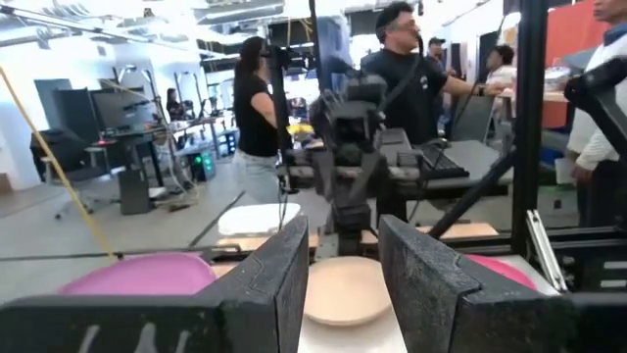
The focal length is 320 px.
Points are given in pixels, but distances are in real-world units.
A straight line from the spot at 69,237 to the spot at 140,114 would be 4.8 feet long.
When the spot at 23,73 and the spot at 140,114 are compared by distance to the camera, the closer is the spot at 140,114.
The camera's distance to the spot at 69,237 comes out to 10.1 feet.
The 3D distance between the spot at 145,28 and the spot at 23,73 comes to 5.7 feet.
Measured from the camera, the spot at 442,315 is 0.2 feet away.
